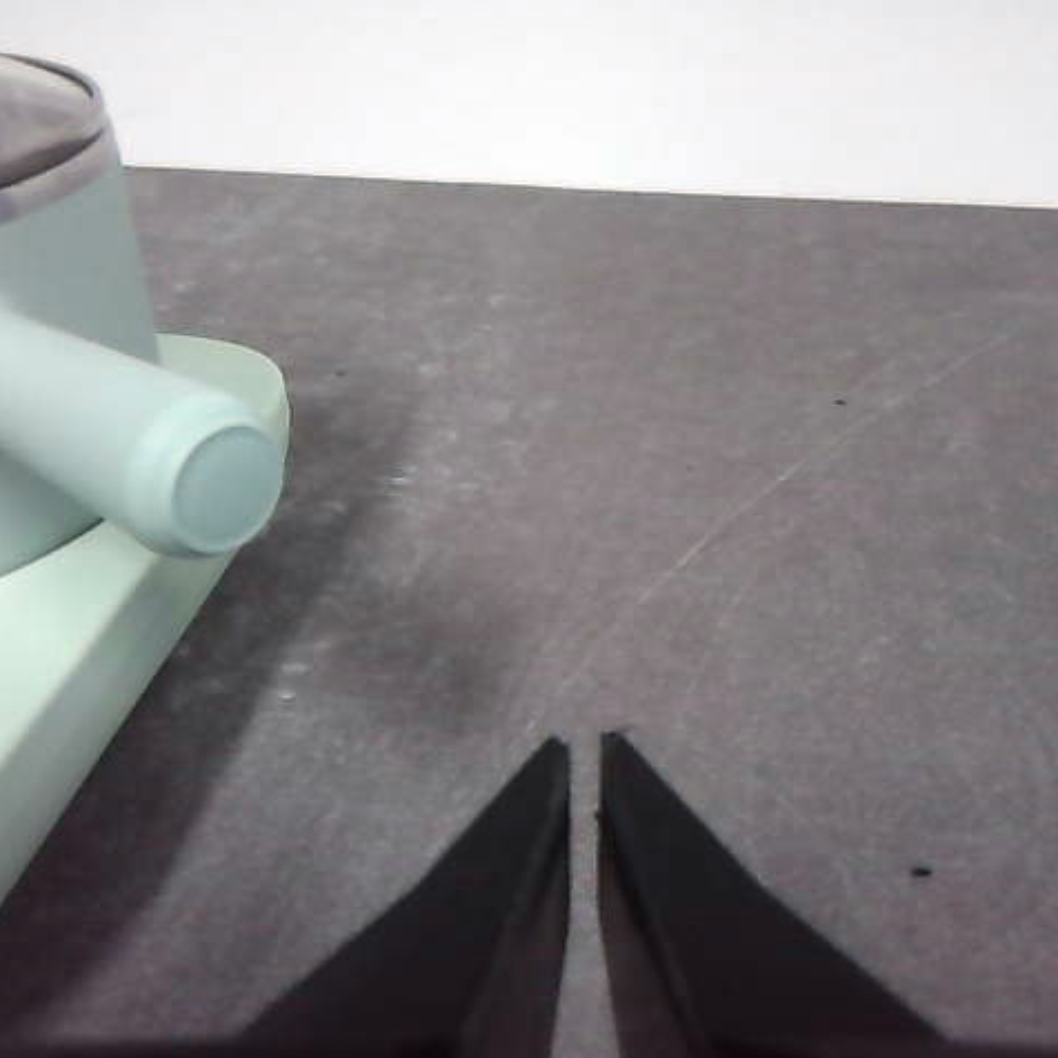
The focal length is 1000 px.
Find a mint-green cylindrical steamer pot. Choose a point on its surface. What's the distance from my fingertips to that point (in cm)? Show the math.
Where the fingertips would meet: at (588, 771), depth ≈ 12.3 cm
Mint-green cylindrical steamer pot: at (21, 416), depth ≈ 19.6 cm
Forward = object depth − fingertip depth = 19.6 − 12.3 = 7.3 cm
Right of the fingertips ≈ -11.0 cm
Down from the fingertips ≈ -5.2 cm
Straight-line distance = √(forward² + right² + down²) = √(7.3² + (-11.0)² + (-5.2)²) = 14.2 cm
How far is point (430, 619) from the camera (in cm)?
31.7
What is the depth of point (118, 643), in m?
0.24
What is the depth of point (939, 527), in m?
0.36
